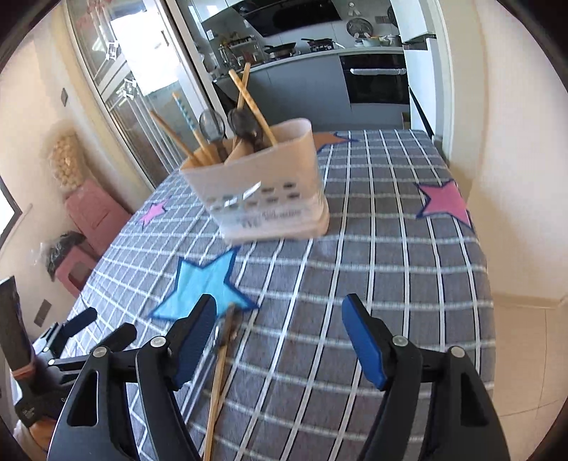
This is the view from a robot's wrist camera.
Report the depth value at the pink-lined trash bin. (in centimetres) I don't see a pink-lined trash bin.
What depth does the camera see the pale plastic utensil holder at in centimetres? It's roughly 23.0 centimetres from the lens.
